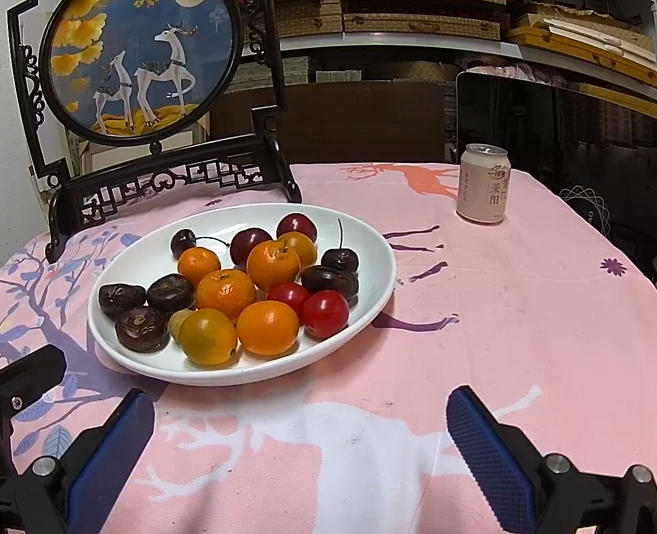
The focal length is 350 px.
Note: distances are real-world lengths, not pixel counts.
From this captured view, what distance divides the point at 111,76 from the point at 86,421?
1.494ft

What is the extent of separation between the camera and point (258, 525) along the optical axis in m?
0.133

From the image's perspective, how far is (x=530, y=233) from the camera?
0.374m

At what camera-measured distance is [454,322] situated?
25.2 centimetres

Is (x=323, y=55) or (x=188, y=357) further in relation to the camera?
(x=323, y=55)

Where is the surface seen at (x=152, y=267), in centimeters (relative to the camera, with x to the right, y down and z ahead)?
(-17.7, -0.2, 32.2)

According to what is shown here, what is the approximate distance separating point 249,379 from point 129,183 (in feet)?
1.418

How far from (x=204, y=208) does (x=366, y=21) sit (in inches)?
36.12

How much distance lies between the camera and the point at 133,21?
35.1 cm

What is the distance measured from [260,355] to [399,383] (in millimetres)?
90

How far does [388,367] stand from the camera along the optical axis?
0.222m

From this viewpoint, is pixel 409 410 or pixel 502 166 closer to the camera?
pixel 409 410

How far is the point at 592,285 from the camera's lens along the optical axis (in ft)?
0.894

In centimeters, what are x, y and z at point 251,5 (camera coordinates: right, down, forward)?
(-10.2, -38.5, 39.8)

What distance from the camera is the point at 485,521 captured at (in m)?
0.125

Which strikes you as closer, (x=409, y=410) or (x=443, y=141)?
(x=409, y=410)

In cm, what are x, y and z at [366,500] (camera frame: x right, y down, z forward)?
(2.1, 11.4, 14.4)

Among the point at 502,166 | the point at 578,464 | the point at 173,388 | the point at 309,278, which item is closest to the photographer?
the point at 578,464

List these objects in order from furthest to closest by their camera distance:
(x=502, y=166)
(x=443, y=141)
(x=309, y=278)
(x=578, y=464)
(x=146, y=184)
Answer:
(x=443, y=141) → (x=146, y=184) → (x=502, y=166) → (x=309, y=278) → (x=578, y=464)

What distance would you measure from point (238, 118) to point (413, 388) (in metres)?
1.190

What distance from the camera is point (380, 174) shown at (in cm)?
57.8

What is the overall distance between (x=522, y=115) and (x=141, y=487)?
4.053 ft

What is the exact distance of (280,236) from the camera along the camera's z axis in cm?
30.6
